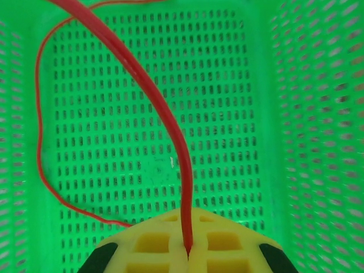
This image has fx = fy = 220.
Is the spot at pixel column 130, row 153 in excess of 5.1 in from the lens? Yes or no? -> Yes
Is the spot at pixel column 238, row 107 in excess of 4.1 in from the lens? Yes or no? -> Yes
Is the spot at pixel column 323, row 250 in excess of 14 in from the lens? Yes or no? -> No
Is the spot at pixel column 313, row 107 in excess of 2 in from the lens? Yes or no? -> Yes
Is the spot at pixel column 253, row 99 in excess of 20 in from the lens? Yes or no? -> No
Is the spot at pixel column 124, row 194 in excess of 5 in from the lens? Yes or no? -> Yes
